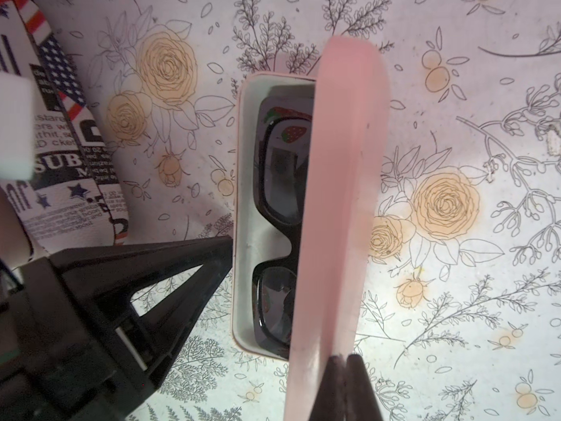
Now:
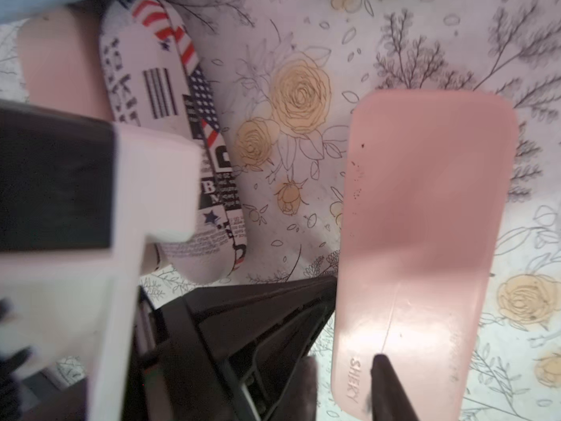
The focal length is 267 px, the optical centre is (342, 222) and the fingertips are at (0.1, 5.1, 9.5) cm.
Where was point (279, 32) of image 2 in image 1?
[138, 5]
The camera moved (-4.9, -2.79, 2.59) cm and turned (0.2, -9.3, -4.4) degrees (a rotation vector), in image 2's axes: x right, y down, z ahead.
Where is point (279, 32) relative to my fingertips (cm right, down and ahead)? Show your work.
Same point in image 1: (138, 5)
Lens distortion: small
Corrected for the turn = (138, 5) rotated by (-0.2, 9.3, 4.4) degrees = (215, 15)
Parallax in x = 215 - 279 = -64 px
Pixels from centre = 215 - 342 = -127 px
Depth = (focal length · move right - pixels from centre · move ahead) / parallax = (267 · (-4.9) - (-127) · 2.59) / (-64) = (-1308.3 - (-328.93)) / (-64) = -979.37 / (-64) = 15.3 cm
Right of the camera ≈ -3.7 cm
Down from the camera ≈ -10.2 cm
From the fingertips = (right, down, depth) - fingertips = (-3.7, -10.2, 15.3) - (0.1, 5.1, 9.5) = (-3.8, -15.3, 5.8) cm
If I closed now, would that point be between the fingertips? no
